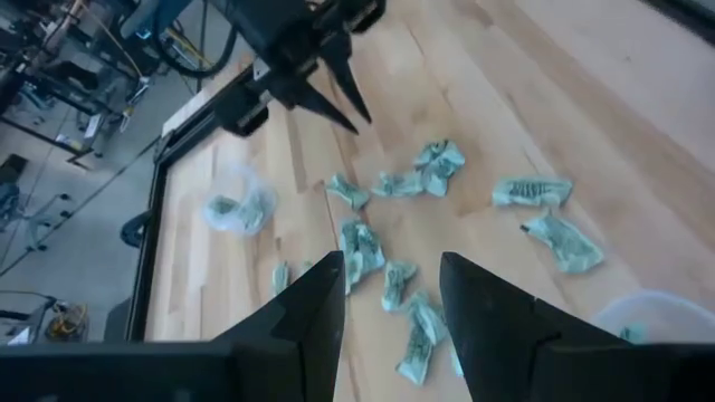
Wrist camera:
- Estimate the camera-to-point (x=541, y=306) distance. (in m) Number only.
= 0.07
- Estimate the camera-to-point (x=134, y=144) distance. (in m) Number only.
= 3.38
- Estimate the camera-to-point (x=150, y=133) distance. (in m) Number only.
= 3.29
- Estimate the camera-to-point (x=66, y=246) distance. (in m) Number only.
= 3.25
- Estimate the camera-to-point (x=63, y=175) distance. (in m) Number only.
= 3.72
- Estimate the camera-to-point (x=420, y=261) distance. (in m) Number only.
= 0.33
